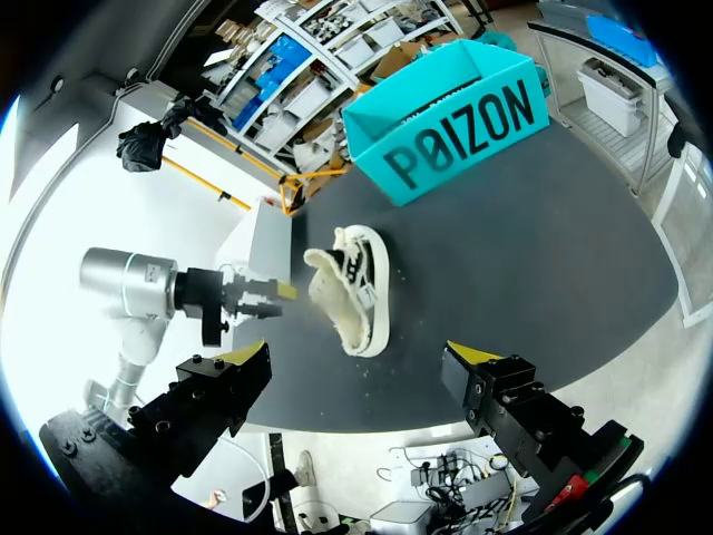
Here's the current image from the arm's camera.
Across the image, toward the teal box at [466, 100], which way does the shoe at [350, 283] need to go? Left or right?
Right
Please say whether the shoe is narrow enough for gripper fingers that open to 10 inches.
Yep
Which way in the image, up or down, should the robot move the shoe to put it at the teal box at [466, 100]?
Up
